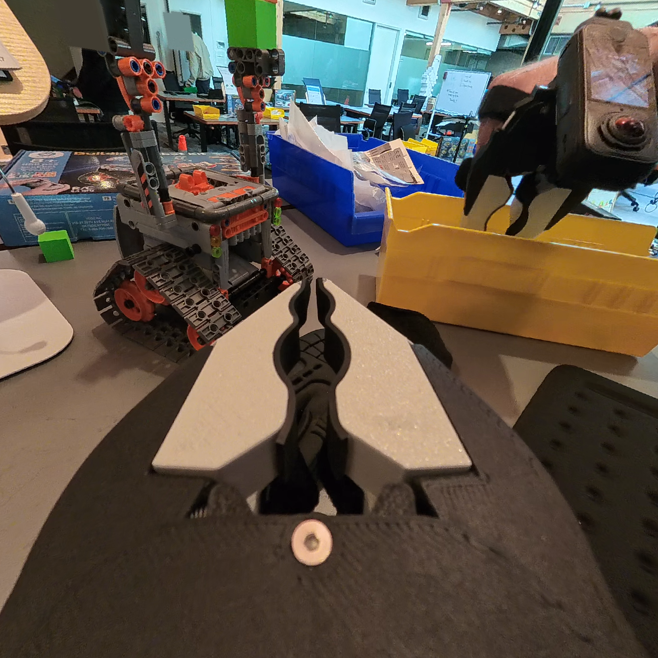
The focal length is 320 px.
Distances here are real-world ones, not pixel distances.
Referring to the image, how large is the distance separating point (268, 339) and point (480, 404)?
0.06m

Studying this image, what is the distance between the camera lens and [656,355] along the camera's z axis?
0.35 meters

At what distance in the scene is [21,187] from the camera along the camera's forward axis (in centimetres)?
34.4

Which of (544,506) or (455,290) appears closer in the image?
(544,506)

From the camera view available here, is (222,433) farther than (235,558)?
Yes

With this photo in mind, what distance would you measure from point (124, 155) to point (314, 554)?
0.63 m

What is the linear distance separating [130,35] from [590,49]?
0.26 meters

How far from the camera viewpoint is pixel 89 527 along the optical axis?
5.4 cm

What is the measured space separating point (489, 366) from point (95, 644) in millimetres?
312

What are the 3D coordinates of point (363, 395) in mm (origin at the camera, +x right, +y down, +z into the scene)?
(8, 16, 80)

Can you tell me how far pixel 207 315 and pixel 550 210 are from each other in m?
0.30

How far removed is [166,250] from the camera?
23.3 centimetres

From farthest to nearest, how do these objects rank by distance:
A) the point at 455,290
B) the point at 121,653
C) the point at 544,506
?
the point at 455,290 > the point at 544,506 > the point at 121,653

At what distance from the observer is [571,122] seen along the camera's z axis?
191mm

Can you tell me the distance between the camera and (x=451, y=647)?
0.04 m

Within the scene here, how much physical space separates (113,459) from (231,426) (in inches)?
0.92

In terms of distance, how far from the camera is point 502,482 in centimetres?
6.4

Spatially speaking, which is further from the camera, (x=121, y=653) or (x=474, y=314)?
(x=474, y=314)

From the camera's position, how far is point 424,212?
358 mm

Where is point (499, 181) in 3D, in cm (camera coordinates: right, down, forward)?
(14.3, -12.5, 27.8)

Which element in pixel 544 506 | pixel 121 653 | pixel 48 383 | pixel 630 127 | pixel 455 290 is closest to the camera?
pixel 121 653

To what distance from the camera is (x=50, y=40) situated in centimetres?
455.1

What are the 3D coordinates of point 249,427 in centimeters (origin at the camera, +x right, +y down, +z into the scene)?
(-1.8, 2.1, 7.1)
